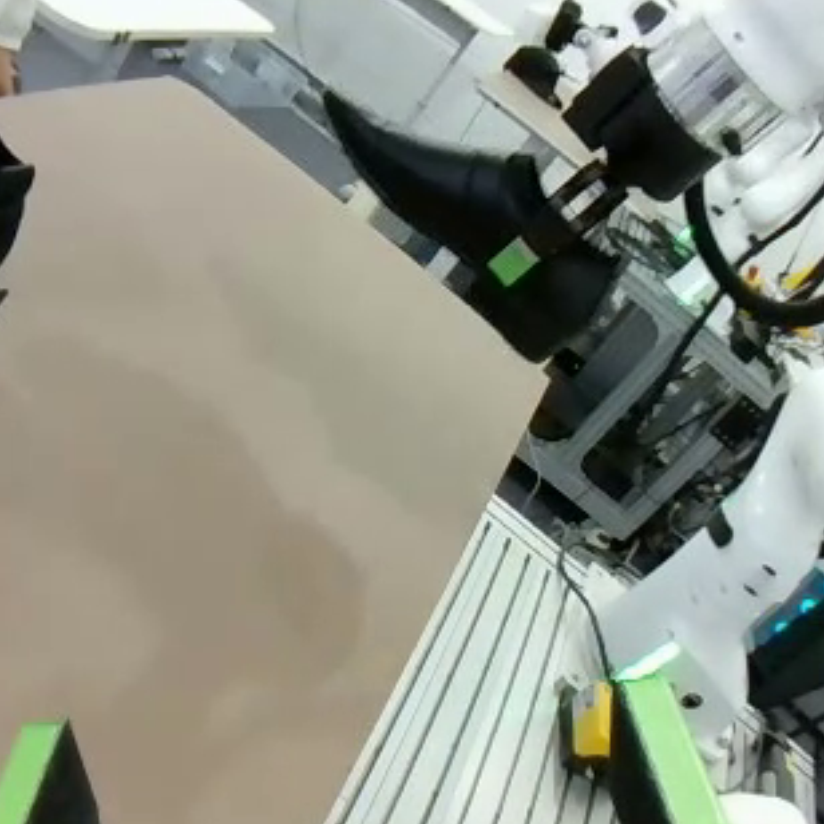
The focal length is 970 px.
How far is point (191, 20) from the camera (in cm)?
137.5
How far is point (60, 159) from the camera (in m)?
0.833
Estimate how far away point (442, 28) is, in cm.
404.9
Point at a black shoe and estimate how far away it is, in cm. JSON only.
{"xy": [466, 199], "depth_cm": 67.0}
